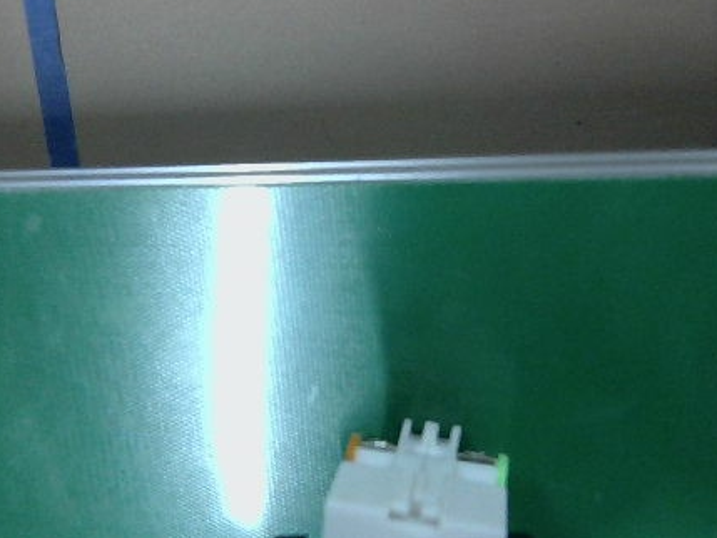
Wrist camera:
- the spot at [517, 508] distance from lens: 15.9 cm
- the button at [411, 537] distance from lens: 13.3 cm
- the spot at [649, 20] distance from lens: 18.6 cm
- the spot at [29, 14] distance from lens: 21.9 cm
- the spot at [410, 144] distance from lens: 20.7 cm
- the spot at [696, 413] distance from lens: 14.6 cm
